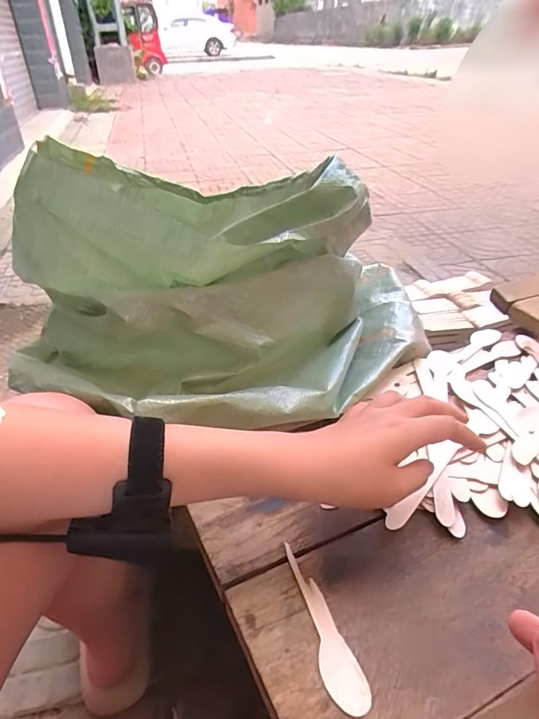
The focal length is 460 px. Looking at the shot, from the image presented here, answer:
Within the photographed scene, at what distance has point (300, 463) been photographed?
303mm

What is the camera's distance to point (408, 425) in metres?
0.336

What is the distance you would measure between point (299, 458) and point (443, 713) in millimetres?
168

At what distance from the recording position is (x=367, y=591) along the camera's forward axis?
32.6 cm

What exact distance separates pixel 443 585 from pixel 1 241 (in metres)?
2.443

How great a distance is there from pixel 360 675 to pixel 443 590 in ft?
0.299

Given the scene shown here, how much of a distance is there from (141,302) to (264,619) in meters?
0.276

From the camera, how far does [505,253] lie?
1983 mm

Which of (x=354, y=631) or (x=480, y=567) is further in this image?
(x=480, y=567)

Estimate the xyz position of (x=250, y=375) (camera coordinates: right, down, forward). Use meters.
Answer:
(-0.021, 0.017, 0.483)

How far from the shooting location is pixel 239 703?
613mm

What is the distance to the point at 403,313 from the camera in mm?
575

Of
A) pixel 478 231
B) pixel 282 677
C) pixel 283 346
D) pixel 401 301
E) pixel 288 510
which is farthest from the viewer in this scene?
pixel 478 231

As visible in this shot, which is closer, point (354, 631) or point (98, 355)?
point (354, 631)

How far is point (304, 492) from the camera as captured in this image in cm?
30.4

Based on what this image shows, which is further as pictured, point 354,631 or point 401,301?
point 401,301

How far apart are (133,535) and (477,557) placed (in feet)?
0.846

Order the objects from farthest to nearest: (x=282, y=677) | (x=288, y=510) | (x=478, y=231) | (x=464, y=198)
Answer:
(x=464, y=198) > (x=478, y=231) > (x=288, y=510) > (x=282, y=677)

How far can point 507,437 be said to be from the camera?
442 millimetres

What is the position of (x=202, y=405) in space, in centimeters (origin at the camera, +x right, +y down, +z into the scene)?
(-6.0, 4.1, 40.6)

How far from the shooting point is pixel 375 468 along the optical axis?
1.012 ft

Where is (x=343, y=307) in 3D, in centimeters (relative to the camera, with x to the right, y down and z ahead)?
(8.6, -5.9, 54.7)

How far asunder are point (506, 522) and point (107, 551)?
310 millimetres
